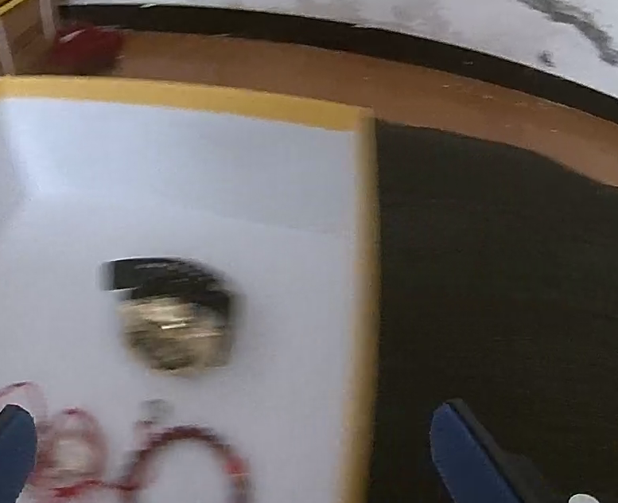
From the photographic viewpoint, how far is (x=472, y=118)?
140.7cm

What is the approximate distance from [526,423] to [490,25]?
152.3 centimetres

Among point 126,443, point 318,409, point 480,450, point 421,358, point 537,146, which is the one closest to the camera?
point 480,450

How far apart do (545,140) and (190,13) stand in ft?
4.03

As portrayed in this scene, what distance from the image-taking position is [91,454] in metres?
0.22

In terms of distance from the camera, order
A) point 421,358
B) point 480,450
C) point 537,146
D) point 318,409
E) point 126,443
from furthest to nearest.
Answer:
point 537,146, point 421,358, point 318,409, point 126,443, point 480,450

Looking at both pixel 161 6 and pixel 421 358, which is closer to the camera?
pixel 421 358

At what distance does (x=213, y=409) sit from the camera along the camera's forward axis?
25.5 cm

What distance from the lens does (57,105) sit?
28.1 centimetres

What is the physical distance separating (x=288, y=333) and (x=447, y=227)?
17.0 cm

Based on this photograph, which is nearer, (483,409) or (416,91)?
(483,409)

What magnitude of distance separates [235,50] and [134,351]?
1.41 m

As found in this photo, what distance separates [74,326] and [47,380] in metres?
0.04

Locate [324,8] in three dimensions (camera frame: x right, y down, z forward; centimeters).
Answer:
(7.3, -78.7, 145.2)

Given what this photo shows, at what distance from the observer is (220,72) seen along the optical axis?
4.497ft

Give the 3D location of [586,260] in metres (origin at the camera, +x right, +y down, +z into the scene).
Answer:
(0.255, 0.006, 0.393)

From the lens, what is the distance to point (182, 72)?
1347 millimetres

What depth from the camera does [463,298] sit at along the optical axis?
0.34 meters

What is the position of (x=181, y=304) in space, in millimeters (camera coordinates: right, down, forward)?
(-66, 28, 249)

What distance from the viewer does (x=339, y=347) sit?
11.59 inches

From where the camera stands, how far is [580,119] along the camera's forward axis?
61.86 inches

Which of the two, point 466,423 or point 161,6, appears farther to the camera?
point 161,6

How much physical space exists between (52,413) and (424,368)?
22.6 centimetres
